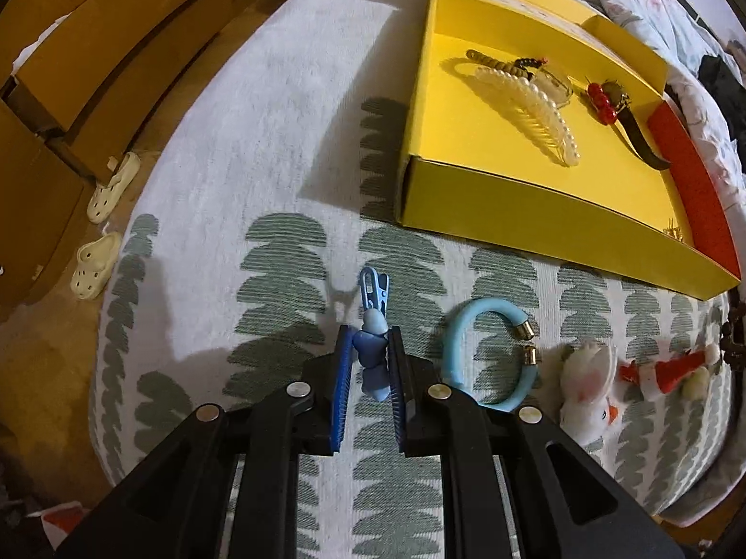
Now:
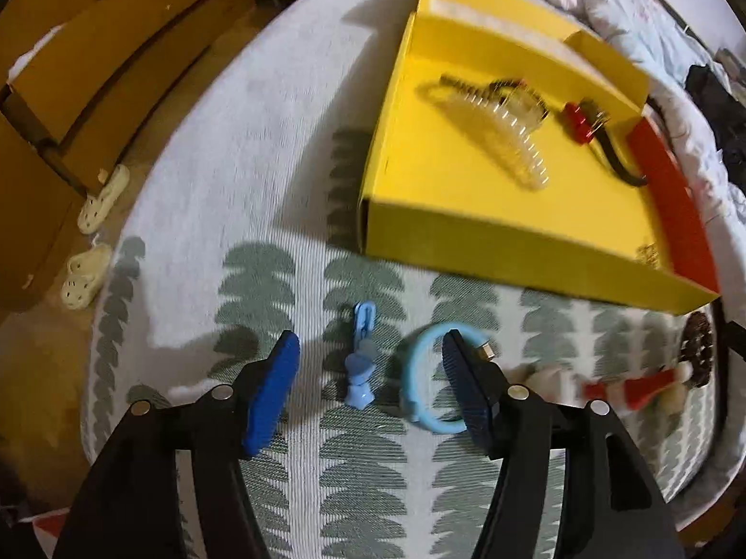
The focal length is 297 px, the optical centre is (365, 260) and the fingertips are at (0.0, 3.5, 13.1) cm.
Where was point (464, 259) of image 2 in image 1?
[504, 231]
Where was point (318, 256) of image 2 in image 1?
[352, 227]
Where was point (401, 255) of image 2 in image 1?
[440, 225]
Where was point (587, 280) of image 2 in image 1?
[620, 257]
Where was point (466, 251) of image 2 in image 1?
[509, 221]
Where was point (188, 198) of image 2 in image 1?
[205, 173]
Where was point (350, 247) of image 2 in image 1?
[385, 217]
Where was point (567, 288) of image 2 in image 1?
[601, 265]
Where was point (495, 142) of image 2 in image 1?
[526, 118]
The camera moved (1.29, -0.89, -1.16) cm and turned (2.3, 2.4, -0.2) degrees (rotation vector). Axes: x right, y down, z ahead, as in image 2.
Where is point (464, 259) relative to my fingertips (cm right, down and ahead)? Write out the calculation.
Same point in image 1: (504, 231)
Lens distortion: too large to triangulate
Depth by eye ≈ 15.3 cm
Right of the camera ≈ 5.3 cm
Down from the camera ≈ -0.1 cm
From the fingertips = (right, down, depth) − fingertips = (5.3, -0.1, 15.3) − (0.0, 3.5, 13.1) = (5.3, -3.6, 2.2) cm
Would closing now pinch that exact spot? no
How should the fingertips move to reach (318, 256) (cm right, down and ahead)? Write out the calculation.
Same point in image 1: (352, 227)
Lens distortion: small
With the camera's turn undone = (352, 227) rotated by (-2.3, -2.4, 0.2) degrees = (340, 239)
Disparity in x = 340 − 318 = 22 px
Pixels from centre = 340 − 365 = -25 px
Depth = (focal length × move right − pixels from centre × move ahead) ÷ disparity = (297 × 1.29 − (-25) × (-1.16)) ÷ 22 = (383.13 − 29) ÷ 22 = 354.13 ÷ 22 = 16.1 cm
Right of the camera = (x − centre x) × depth ÷ focal length = (318 − 365) × 16.1 ÷ 297 = -2.5 cm
Down from the camera = (y − centre y) × depth ÷ focal length = (256 − 260) × 16.1 ÷ 297 = -0.2 cm
From the fingertips = (right, down, depth) − fingertips = (-2.5, -0.2, 16.1) − (0.0, 3.5, 13.1) = (-2.5, -3.7, 3.0) cm
Would closing now pinch that exact spot? no
